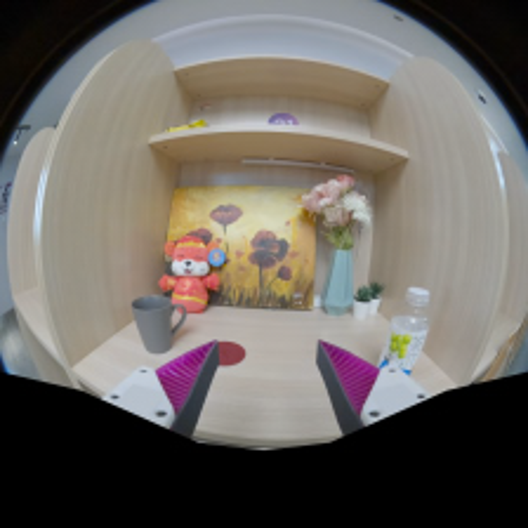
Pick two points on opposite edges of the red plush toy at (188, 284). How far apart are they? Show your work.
Actual size ≈ 22.0 cm
Opposite edges: (188, 236), (188, 312)
Size in the image = 312 - 236 = 76 px
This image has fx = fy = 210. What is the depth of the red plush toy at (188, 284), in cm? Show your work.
Depth = focal length * actual size / size in the image = 210 * 22.0 / 76 = 60.8 cm
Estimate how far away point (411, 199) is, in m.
0.44
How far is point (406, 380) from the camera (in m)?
0.07
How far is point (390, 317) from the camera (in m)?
0.54
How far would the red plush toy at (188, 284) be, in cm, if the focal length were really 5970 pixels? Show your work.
Depth = focal length * actual size / size in the image = 5970 * 22.0 / 76 = 1728.2 cm
